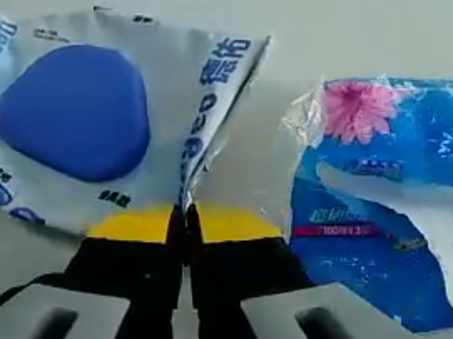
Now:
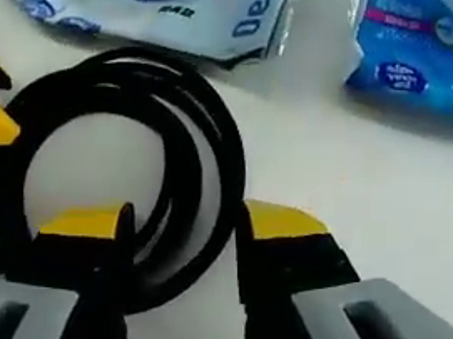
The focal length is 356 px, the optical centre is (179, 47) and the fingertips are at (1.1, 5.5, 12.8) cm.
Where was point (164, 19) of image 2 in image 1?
[102, 209]
